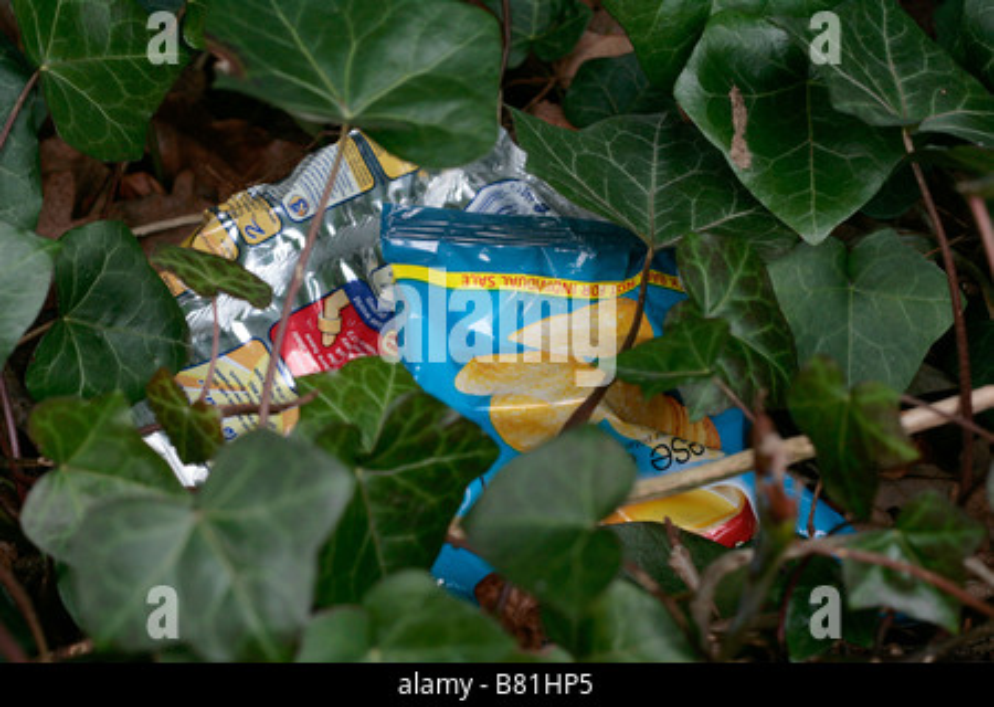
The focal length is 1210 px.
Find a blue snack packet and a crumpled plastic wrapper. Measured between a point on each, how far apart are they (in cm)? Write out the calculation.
Blue snack packet: at (548, 352), depth ≈ 49.3 cm
Crumpled plastic wrapper: at (330, 277), depth ≈ 52.8 cm
Offset across the image ≈ 9.9 cm
Depth offset = 52.8 - 49.3 = 3.5 cm
Distance = √(offset across the image² + depth offset²) = √(9.9² + 3.5²) = 10.5 cm
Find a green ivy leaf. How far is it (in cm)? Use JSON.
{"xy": [215, 553], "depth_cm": 32.6}
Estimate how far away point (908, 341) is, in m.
0.45
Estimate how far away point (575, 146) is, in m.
0.47
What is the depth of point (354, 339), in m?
0.53
